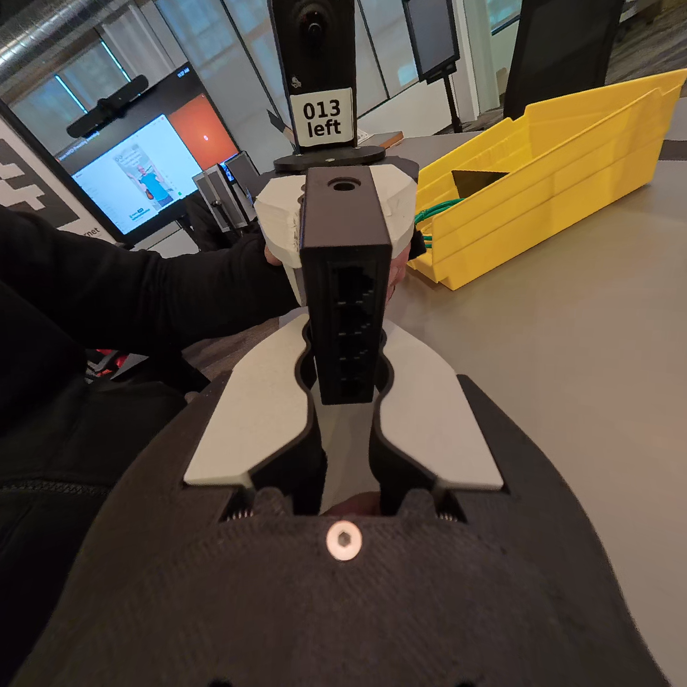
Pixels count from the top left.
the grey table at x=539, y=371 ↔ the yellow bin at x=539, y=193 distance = 20.7 cm
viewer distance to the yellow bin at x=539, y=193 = 31.2 cm
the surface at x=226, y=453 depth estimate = 6.7 cm
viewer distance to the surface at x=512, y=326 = 28.4 cm
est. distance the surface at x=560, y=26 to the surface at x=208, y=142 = 315.7 cm
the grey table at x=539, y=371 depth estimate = 23.7 cm
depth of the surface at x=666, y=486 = 15.6 cm
